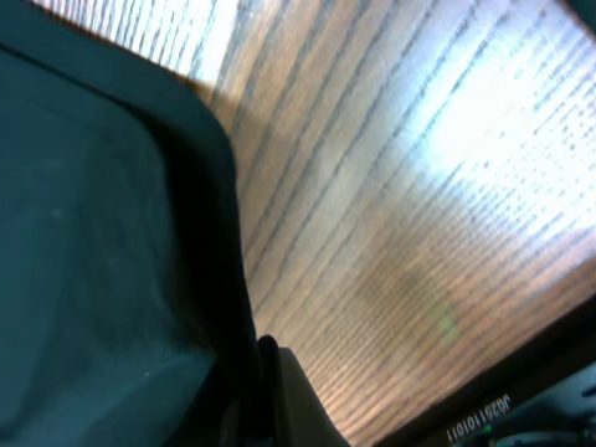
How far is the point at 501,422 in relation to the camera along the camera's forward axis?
0.698ft

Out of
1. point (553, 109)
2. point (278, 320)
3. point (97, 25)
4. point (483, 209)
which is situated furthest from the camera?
point (278, 320)

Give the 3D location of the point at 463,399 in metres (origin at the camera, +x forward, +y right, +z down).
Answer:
(0.222, 0.087, 0.093)

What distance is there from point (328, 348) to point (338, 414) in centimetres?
6.8

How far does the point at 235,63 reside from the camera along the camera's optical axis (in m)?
0.136

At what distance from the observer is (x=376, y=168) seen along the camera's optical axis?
0.527 ft

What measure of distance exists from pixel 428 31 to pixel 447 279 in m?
0.111

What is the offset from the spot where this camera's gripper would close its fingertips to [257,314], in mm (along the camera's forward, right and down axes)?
(115, -11, 13)

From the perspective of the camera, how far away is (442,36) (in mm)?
133

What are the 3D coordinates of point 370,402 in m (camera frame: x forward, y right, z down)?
(0.256, 0.045, 0.112)

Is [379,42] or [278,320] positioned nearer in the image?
[379,42]

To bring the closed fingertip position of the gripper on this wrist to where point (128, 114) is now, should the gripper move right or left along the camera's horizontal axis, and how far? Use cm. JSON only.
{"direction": "left", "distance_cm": 5.3}

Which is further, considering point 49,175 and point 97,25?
point 49,175

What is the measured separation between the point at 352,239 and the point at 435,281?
0.048m

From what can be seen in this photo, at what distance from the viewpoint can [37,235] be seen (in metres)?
0.174

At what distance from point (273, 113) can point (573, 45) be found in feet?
0.320

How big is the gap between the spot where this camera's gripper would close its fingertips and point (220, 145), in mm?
89

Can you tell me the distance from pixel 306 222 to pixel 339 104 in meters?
0.053

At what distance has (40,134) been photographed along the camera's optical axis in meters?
0.149

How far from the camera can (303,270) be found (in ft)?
0.628

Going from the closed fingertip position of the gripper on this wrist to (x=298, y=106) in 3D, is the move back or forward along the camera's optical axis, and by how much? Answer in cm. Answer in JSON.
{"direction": "forward", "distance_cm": 5.1}

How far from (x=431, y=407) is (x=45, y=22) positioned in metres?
0.252

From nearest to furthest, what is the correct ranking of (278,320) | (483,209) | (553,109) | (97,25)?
(97,25) < (553,109) < (483,209) < (278,320)

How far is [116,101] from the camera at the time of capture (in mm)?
142

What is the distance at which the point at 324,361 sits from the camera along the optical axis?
232 millimetres

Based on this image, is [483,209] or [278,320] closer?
[483,209]

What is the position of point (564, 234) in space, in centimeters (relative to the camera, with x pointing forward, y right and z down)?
(18.0, 11.1, 0.4)
